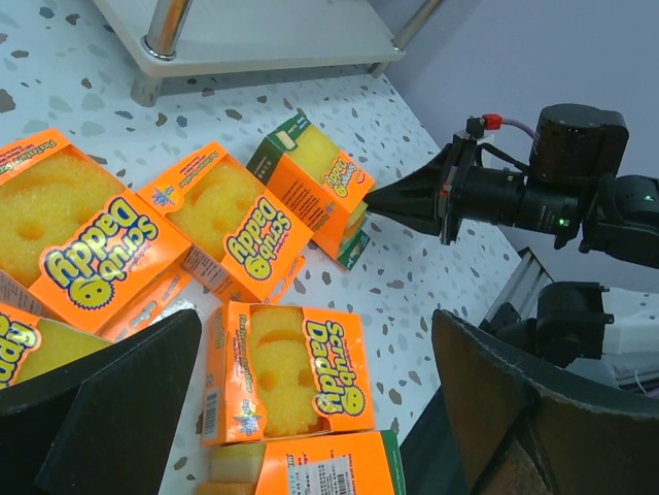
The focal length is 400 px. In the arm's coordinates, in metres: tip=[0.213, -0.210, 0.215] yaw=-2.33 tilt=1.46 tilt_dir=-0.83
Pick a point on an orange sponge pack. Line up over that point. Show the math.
Orange sponge pack: at (286, 375)
Where the gripper would land: (167, 417)
Gap right in the picture ≈ 0.075 m
Gap up in the picture ≈ 0.034 m
Picture right, in the arm's axes = (cos(yaw), sin(yaw)) = (cos(-2.33), sin(-2.33)) = (-0.688, -0.725)
Picture up, in the arm's axes = (-sin(yaw), cos(yaw)) = (0.725, -0.688)
Move = gap right · picture right + gap up · picture up = 0.075 · (-0.688, -0.725) + 0.034 · (0.725, -0.688) = (-0.027, -0.078) m
New position = tip + move = (0.213, -0.210) + (-0.027, -0.078) = (0.186, -0.288) m
Distance to move = √((-0.027)² + (-0.078)²) = 0.083 m
Lined up before moving (within 0.02 m)? 0.083 ≥ 0.02, so no
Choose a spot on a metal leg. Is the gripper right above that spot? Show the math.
Metal leg: at (159, 43)
Where the gripper would land: (167, 417)
Gap right in the picture ≈ -0.094 m
Gap up in the picture ≈ 0.286 m
Picture right, in the arm's axes = (cos(yaw), sin(yaw)) = (cos(-2.33), sin(-2.33)) = (-0.688, -0.725)
Picture up, in the arm's axes = (-sin(yaw), cos(yaw)) = (0.725, -0.688)
Move = gap right · picture right + gap up · picture up = -0.094 · (-0.688, -0.725) + 0.286 · (0.725, -0.688) = (0.272, -0.129) m
New position = tip + move = (0.213, -0.210) + (0.272, -0.129) = (0.485, -0.339) m
Distance to move = √(0.272² + (-0.129)²) = 0.301 m
Lined up (within 0.02 m)? 0.301 ≥ 0.02, so no
